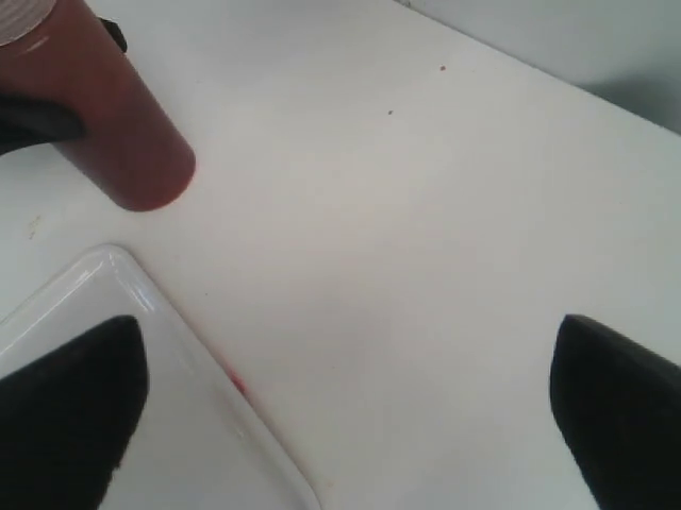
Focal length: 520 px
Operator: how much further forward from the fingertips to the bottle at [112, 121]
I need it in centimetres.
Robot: 22.3 centimetres
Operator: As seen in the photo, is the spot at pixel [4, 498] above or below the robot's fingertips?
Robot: below
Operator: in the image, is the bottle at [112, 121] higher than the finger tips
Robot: yes
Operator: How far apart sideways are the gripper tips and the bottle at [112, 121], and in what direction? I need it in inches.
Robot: left: 5.4 inches
